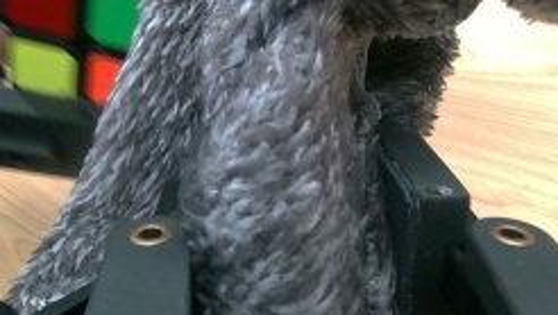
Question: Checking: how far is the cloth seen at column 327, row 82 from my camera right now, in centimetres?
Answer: Approximately 7.4 centimetres.

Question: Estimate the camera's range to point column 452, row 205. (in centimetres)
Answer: Roughly 7.6 centimetres.

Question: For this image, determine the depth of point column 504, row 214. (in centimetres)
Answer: It's 20.4 centimetres away.

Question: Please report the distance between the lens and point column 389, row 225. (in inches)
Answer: Close to 3.3 inches.

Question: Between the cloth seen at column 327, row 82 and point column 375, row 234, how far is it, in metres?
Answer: It's about 0.027 metres.

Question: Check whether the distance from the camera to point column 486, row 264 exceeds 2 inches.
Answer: Yes.

